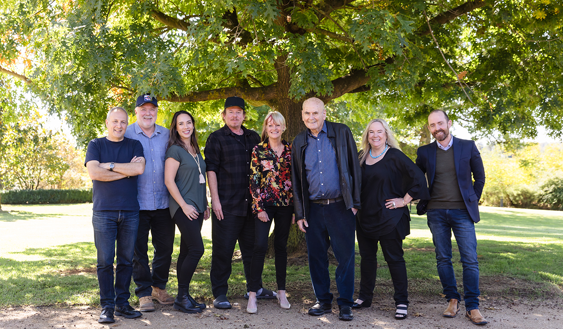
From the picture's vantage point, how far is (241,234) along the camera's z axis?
4.92 meters

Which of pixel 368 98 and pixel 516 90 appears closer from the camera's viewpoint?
pixel 516 90

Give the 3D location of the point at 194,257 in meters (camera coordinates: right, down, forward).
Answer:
(-0.99, 1.05, 4.59)

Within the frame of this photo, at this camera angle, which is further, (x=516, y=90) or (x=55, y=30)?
(x=516, y=90)

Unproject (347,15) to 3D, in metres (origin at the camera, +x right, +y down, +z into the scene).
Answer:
(1.19, -2.69, 7.34)

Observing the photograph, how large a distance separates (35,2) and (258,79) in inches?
166

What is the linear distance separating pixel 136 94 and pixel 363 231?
397 centimetres

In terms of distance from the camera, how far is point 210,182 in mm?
4656

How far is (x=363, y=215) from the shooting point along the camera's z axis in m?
4.60

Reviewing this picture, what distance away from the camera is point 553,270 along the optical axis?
268 inches

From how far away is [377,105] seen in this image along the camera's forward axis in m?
9.98

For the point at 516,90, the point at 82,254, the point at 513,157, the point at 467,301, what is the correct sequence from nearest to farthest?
the point at 467,301 → the point at 516,90 → the point at 82,254 → the point at 513,157

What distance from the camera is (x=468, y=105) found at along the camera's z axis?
7410mm

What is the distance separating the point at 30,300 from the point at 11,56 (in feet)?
14.0

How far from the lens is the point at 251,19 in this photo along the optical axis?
5594 mm

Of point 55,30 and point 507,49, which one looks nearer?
point 55,30

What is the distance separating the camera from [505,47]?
7172 mm

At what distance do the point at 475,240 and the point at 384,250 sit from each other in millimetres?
970

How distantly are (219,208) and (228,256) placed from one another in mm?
580

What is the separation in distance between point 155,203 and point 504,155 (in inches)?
1964

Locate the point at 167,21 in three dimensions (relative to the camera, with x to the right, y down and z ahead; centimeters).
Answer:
(-204, -256, 727)

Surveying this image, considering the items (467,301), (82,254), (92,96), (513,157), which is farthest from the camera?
(513,157)

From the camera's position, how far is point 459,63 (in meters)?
8.62
